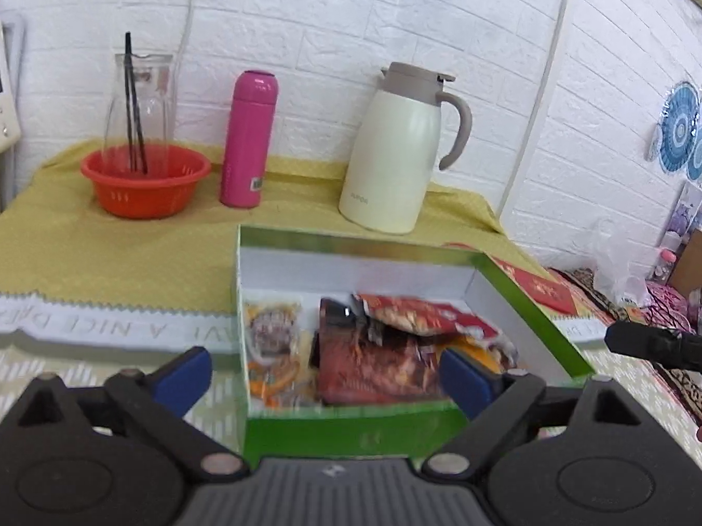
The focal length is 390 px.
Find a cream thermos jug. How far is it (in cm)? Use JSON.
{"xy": [398, 138], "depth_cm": 54.0}
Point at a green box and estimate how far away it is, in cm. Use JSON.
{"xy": [280, 264], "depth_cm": 37.4}
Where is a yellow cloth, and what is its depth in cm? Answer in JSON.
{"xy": [55, 246], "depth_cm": 35.0}
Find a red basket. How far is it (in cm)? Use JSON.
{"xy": [133, 198], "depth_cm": 42.0}
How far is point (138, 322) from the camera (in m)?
0.30
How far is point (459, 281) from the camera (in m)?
0.44
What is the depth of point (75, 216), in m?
0.41
